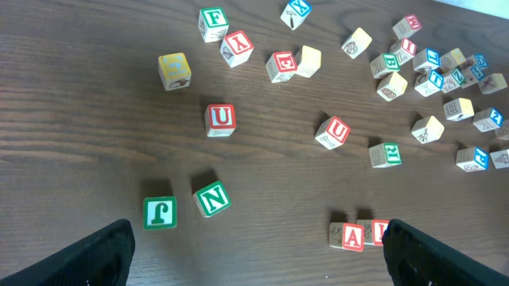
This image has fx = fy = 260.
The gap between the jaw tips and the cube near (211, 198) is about 7.2in.
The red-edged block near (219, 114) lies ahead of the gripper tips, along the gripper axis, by 8.4in.
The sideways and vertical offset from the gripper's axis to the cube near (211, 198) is 1.8in to the left and 3.9in down.
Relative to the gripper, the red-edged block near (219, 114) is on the left.
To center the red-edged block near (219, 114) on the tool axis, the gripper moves 1.6in to the left and 1.2in down.
